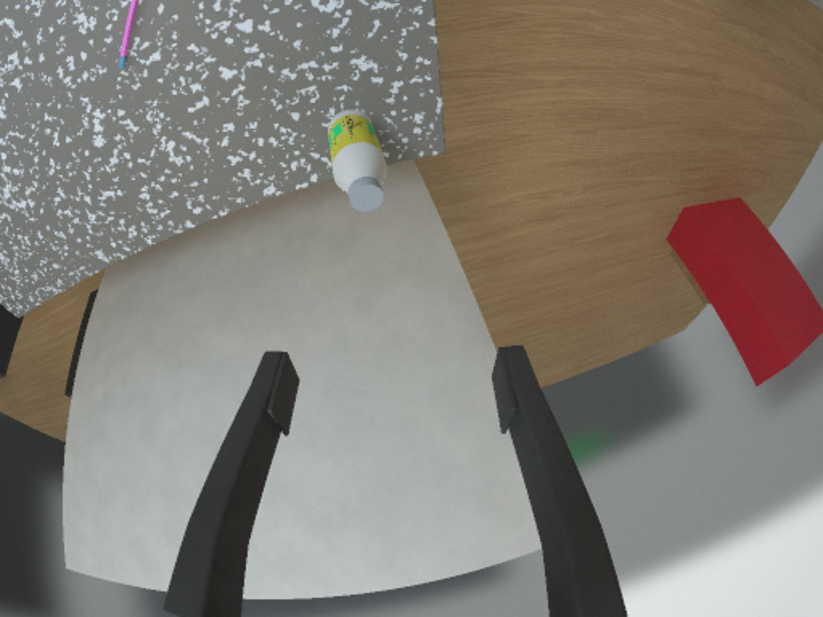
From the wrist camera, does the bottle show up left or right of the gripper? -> left
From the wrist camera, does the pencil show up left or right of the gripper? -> left
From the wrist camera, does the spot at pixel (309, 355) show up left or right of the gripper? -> left
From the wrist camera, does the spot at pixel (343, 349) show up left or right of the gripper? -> left
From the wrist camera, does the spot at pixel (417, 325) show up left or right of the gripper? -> right
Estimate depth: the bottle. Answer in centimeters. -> 29.8
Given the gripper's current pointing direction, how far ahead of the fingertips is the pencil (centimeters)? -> 23.8
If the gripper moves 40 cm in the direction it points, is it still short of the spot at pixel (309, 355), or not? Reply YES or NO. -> NO
